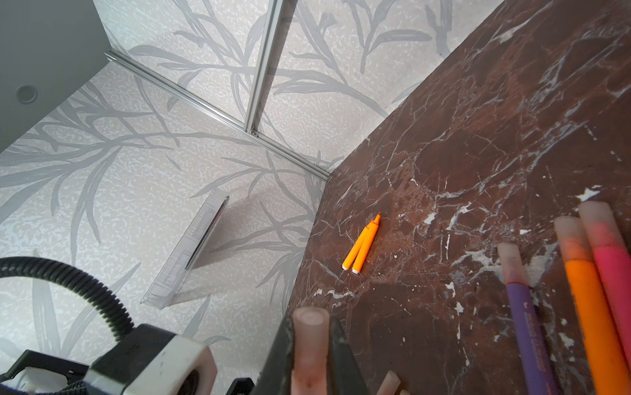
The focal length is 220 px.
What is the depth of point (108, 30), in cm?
77.0
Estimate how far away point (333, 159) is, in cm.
93.1
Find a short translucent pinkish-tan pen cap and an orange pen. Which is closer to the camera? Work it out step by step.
Short translucent pinkish-tan pen cap: pixel (568, 225), depth ~ 17.5 cm
Orange pen: pixel (371, 229), depth ~ 44.0 cm
Compare the depths: 17.5 < 44.0
Closer: short translucent pinkish-tan pen cap
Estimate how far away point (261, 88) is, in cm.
73.4
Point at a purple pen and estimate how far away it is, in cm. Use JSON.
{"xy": [535, 362], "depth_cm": 16.0}
